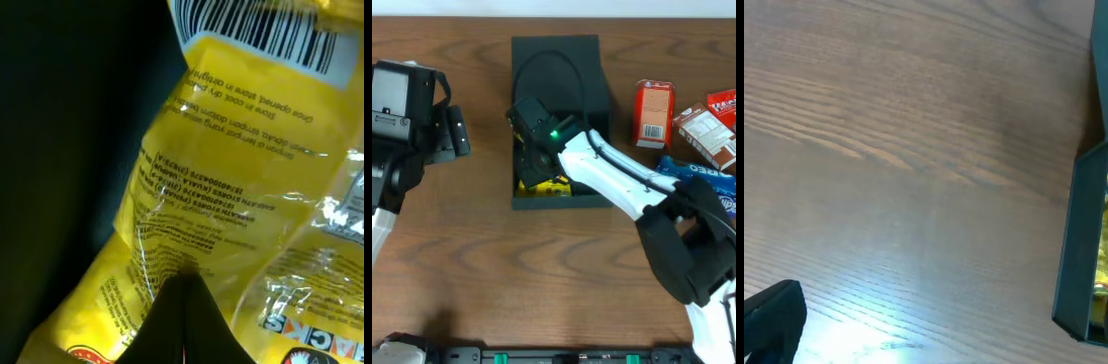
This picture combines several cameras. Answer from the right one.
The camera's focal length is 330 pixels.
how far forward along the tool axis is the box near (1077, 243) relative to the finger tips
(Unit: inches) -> 7.9 inches.
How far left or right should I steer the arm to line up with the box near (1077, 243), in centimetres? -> Right by 12.7 centimetres.
